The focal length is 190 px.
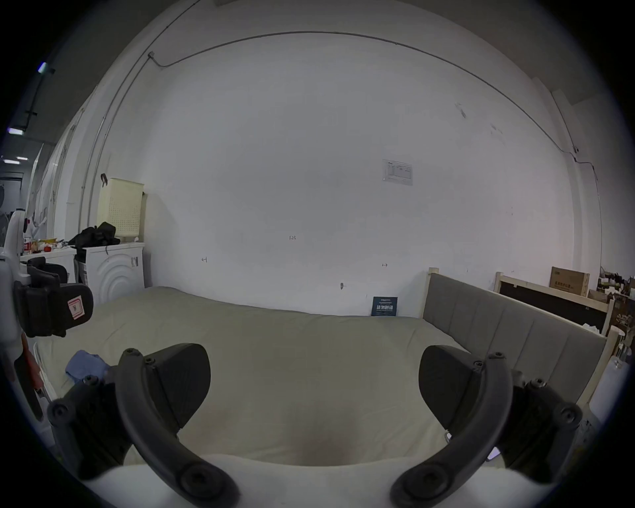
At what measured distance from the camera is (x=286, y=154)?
112.6 cm

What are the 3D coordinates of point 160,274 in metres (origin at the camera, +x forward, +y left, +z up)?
(1.210, 1.306, -0.168)

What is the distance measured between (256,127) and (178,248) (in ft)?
3.513

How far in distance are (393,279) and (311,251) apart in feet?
1.896

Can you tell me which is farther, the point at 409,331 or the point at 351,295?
the point at 351,295

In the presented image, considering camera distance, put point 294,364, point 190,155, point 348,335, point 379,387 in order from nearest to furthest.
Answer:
point 379,387 → point 294,364 → point 348,335 → point 190,155

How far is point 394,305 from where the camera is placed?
3.925 feet

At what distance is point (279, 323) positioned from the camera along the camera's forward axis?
0.951 meters

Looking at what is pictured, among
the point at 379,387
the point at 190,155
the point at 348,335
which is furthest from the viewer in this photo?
the point at 190,155

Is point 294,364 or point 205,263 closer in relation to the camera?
point 294,364

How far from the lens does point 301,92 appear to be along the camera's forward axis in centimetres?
107.0

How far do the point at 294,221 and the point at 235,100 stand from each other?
114.1cm

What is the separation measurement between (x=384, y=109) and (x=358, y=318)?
1.504 meters

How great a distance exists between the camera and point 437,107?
1.063 m

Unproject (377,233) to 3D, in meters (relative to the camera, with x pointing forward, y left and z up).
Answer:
(1.167, -0.386, 0.135)

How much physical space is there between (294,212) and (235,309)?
705mm

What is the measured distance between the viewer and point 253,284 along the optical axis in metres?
1.194

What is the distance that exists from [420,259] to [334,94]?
1.373 metres

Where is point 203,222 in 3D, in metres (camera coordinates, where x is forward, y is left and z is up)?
(1.171, 0.807, 0.229)

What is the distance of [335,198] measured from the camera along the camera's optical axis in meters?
1.152

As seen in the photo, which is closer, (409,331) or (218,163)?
(409,331)

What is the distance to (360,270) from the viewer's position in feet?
3.889

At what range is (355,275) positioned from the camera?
3.899 feet
